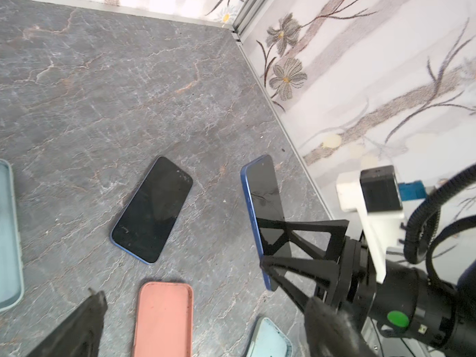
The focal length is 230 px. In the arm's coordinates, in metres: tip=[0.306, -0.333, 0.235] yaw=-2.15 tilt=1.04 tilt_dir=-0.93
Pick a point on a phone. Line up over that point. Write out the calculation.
Phone: pixel (146, 223)
Where the gripper would land: (104, 304)
Offset right in the image ~ 0.036 m
Offset up in the image ~ 0.093 m
Image right, in the arm's axes = (cos(yaw), sin(yaw)) = (cos(-2.15), sin(-2.15)) = (-0.547, -0.837)
Image up, in the arm's axes = (-sin(yaw), cos(yaw)) = (0.837, -0.547)
Move = offset right * image right + offset up * image up = 0.036 * (-0.547, -0.837) + 0.093 * (0.837, -0.547) = (0.058, -0.081) m
Goal = tip + move = (0.306, -0.333) + (0.058, -0.081) = (0.364, -0.414) m
Length of the move = sqrt(0.058**2 + (-0.081)**2) = 0.100 m
Lined up before the move (within 0.02 m)? 0.100 >= 0.02, so no
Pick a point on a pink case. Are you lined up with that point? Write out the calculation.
Pink case: pixel (164, 320)
Where the gripper would land: (104, 304)
Offset right in the image ~ 0.076 m
Offset up in the image ~ -0.017 m
Image right, in the arm's axes = (cos(yaw), sin(yaw)) = (cos(-2.15), sin(-2.15)) = (-0.547, -0.837)
Image up, in the arm's axes = (-sin(yaw), cos(yaw)) = (0.837, -0.547)
Move = offset right * image right + offset up * image up = 0.076 * (-0.547, -0.837) + (-0.017) * (0.837, -0.547) = (-0.056, -0.054) m
Goal = tip + move = (0.306, -0.333) + (-0.056, -0.054) = (0.250, -0.387) m
Length of the move = sqrt((-0.056)**2 + (-0.054)**2) = 0.078 m
Lined up (within 0.02 m)? 0.078 >= 0.02, so no
